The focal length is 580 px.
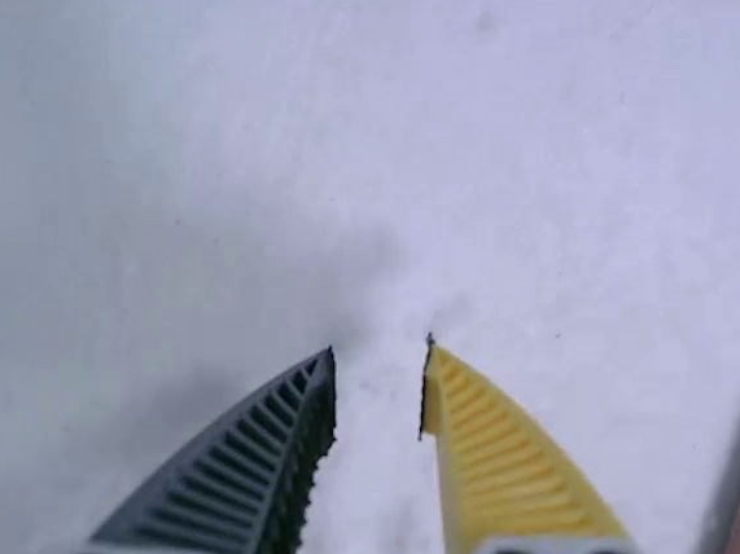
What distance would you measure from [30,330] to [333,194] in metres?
0.081

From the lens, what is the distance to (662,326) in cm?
15.4

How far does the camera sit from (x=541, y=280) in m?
0.152

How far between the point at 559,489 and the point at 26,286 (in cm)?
12.9

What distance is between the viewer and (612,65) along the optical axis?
0.157 m

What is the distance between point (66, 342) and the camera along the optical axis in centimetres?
14.4

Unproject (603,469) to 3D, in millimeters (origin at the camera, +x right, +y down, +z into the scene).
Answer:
(59, 49, 150)

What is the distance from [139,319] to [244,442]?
6.3 cm

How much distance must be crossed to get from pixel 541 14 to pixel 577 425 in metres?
0.109

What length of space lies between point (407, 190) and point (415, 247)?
1.5cm

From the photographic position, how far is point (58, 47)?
0.149 meters

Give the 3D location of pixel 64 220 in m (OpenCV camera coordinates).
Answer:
(-0.076, -0.014, 0.146)

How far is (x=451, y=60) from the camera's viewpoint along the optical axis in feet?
0.508

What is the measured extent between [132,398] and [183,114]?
0.072 m

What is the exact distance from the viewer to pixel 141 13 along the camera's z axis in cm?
15.1

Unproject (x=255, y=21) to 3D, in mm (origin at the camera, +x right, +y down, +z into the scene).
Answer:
(-30, -67, 153)

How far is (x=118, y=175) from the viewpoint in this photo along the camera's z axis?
14.8 cm

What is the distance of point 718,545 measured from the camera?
0.151 metres
